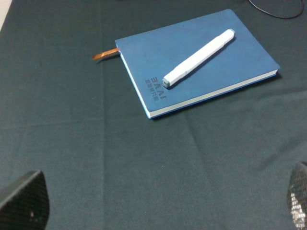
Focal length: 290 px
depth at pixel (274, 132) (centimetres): 38.8
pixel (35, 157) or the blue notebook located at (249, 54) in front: pixel (35, 157)
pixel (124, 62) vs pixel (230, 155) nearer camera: pixel (230, 155)
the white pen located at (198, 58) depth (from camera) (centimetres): 42.4
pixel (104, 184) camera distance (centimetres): 34.8
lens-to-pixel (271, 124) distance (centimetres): 39.5
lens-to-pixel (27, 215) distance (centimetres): 9.3
